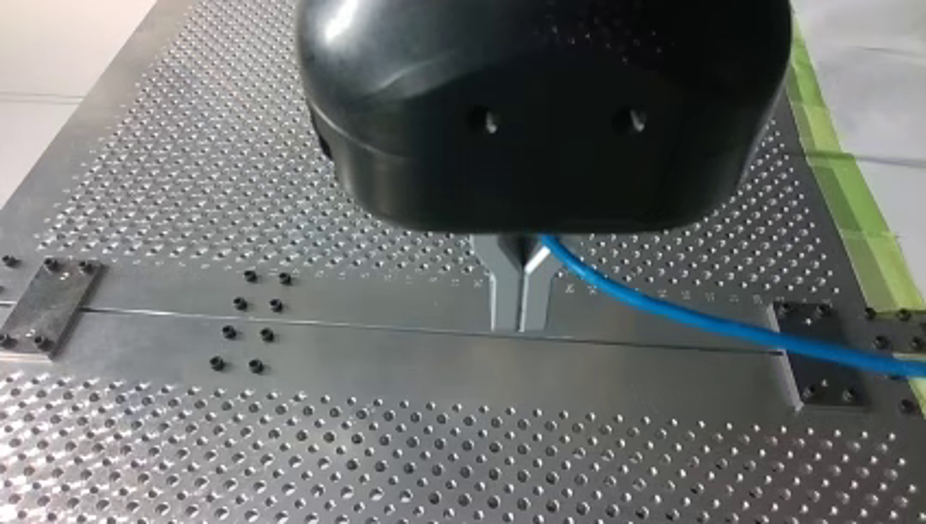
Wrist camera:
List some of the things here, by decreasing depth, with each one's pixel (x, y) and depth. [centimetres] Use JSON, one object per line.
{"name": "green tape", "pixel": [883, 274], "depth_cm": 59.3}
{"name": "metal plate", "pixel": [140, 418], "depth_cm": 48.6}

